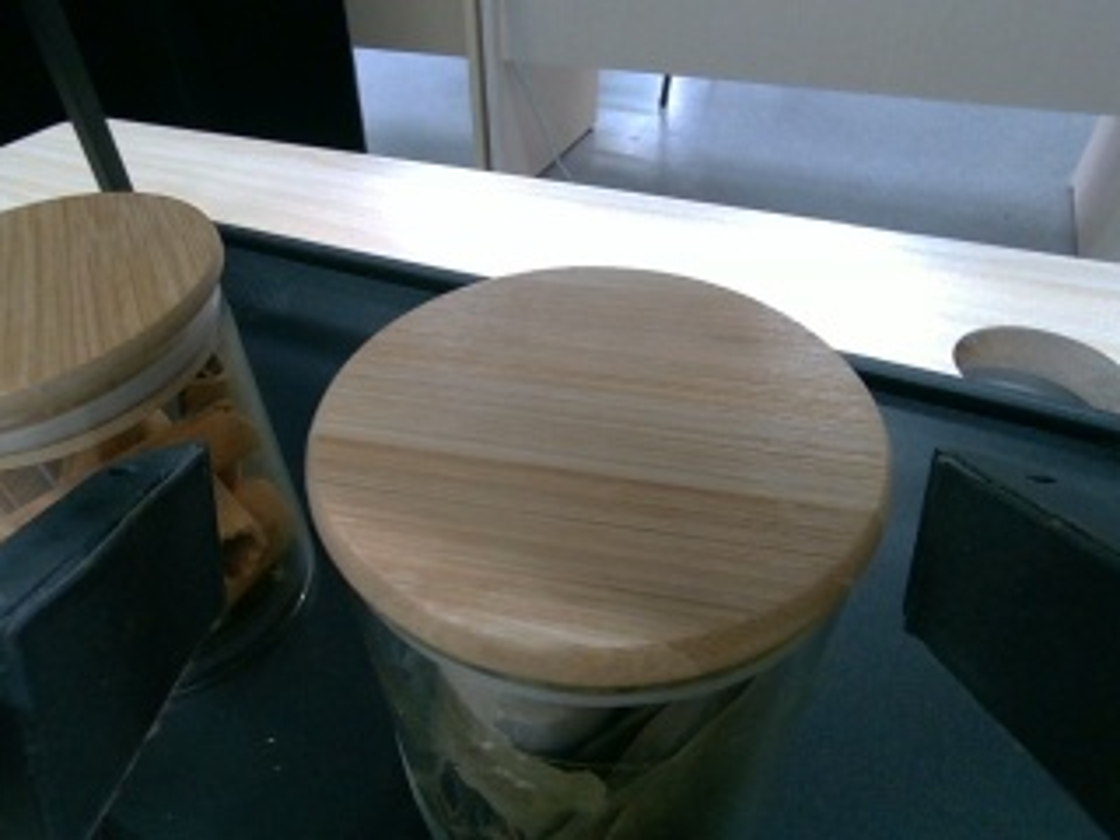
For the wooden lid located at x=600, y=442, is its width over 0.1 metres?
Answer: no
